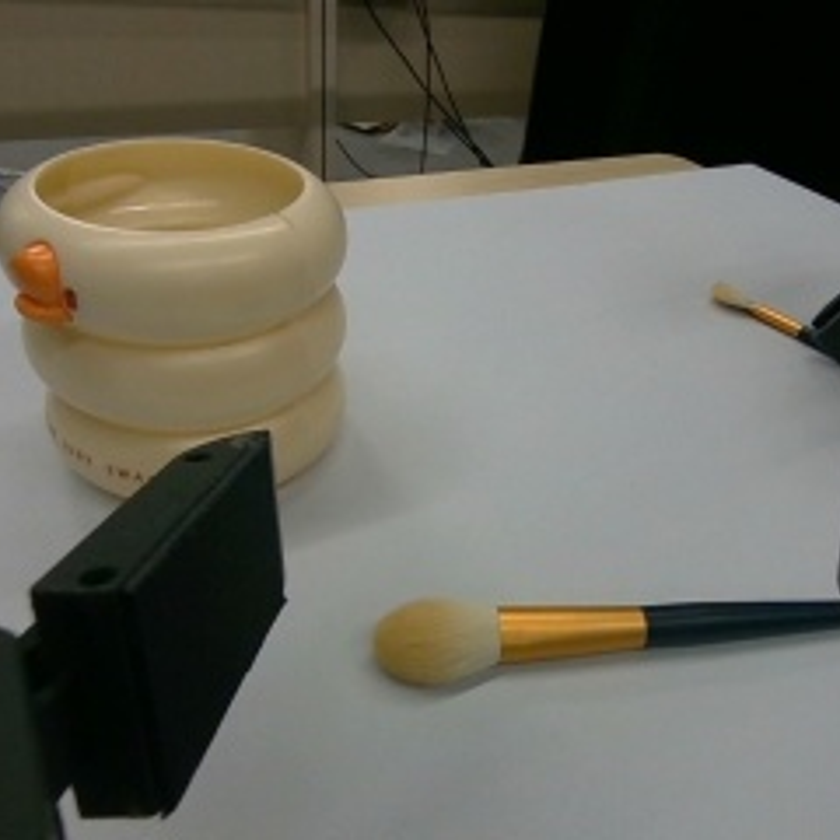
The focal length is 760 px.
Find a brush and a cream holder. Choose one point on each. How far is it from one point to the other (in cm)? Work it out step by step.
Brush: pixel (446, 638), depth ~ 21.4 cm
Cream holder: pixel (166, 236), depth ~ 20.6 cm
Offset in the image plane ~ 13.5 cm
Depth offset = 21.4 - 20.6 = 0.8 cm
Straight-line distance = sqrt(offset in the image plane**2 + depth offset**2) = sqrt(13.5**2 + 0.8**2) = 13.5 cm
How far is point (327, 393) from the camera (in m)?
0.274
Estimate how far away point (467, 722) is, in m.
0.210
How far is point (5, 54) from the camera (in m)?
1.366
